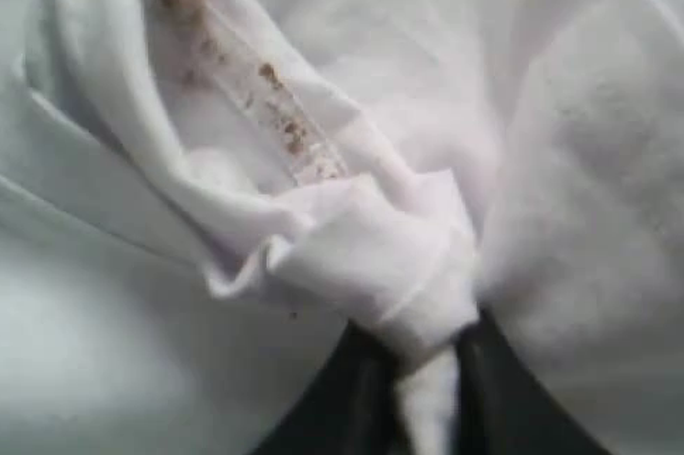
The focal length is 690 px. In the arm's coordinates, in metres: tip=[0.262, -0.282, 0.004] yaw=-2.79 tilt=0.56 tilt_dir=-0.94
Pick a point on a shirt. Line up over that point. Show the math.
Shirt: pixel (388, 252)
Going straight down, the gripper lands at: (423, 364)
Error right in the picture ≈ -0.003 m
Error up in the picture ≈ 0.018 m
Picture right, in the arm's axes = (cos(yaw), sin(yaw)) = (cos(-2.79), sin(-2.79)) = (-0.939, -0.344)
Picture up, in the arm's axes = (-sin(yaw), cos(yaw)) = (0.344, -0.939)
Move = error right · picture right + error up · picture up = -0.003 · (-0.939, -0.344) + 0.018 · (0.344, -0.939) = (0.009, -0.016) m
Target = tip + move = (0.262, -0.282) + (0.009, -0.016) = (0.271, -0.298) m
Length of the move = √(0.009² + (-0.016)²) = 0.018 m
Lined up before moving (within 0.02 m)? 0.018 < 0.02, so yes
